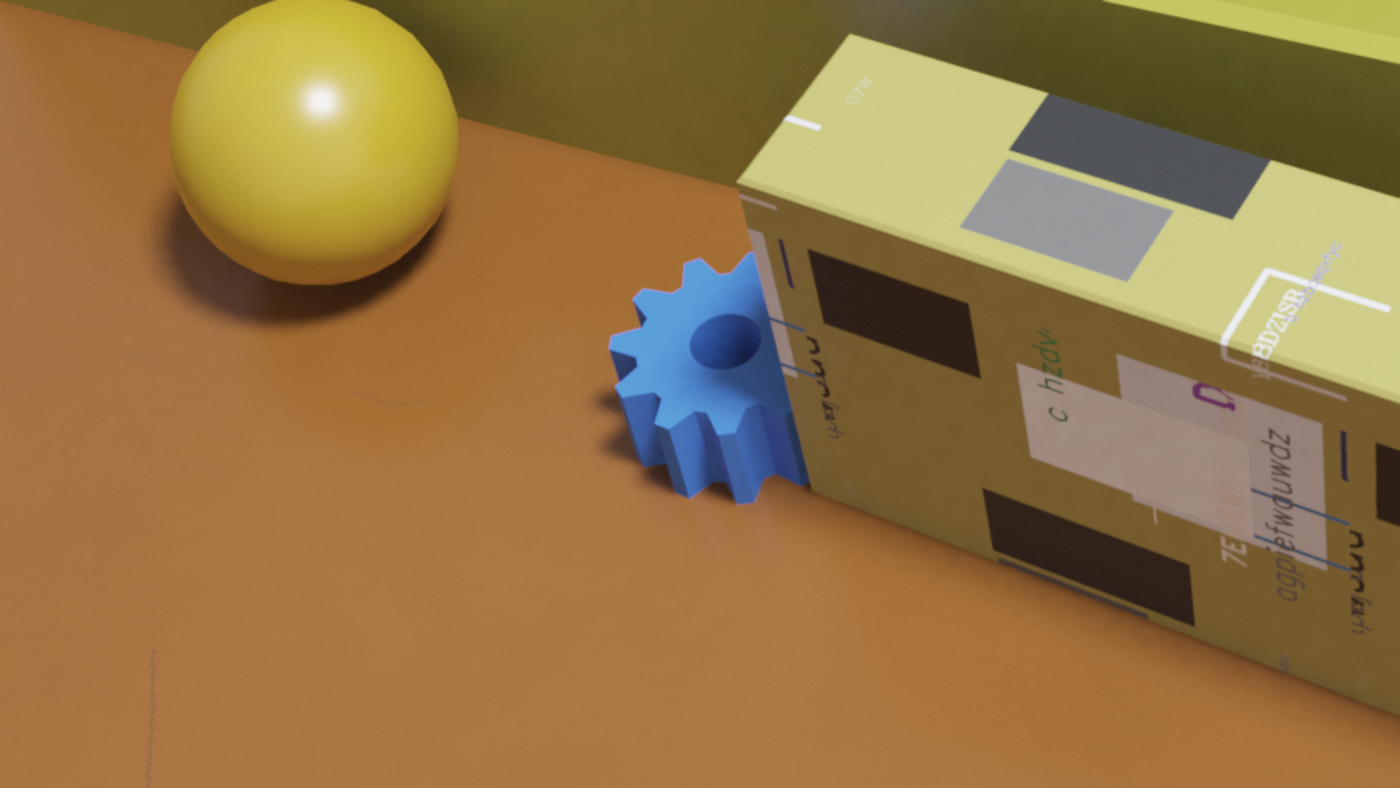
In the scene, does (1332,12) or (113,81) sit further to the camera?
(113,81)

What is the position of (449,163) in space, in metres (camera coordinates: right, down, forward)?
(-0.049, -0.045, 0.585)

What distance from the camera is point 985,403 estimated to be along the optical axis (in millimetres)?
495

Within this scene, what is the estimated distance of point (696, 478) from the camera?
0.55 metres

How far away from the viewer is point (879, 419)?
20.37 inches

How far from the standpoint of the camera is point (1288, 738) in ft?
1.64

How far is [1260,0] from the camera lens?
0.61m

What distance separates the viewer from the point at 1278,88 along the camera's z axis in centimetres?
50.7

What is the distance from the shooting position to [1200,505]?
48.3cm

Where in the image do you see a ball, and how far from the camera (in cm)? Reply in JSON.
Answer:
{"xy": [313, 141], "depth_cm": 56.4}

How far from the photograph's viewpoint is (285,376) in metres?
0.59

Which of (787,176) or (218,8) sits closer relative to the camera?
(787,176)

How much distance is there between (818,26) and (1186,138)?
0.325 ft

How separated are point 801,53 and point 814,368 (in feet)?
0.24

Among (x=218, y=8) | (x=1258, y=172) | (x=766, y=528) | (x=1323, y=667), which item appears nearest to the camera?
(x=1258, y=172)

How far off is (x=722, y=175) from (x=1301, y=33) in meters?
0.14

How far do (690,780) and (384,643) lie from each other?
67mm

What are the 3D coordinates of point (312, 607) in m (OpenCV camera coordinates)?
(-0.072, 0.039, 0.554)
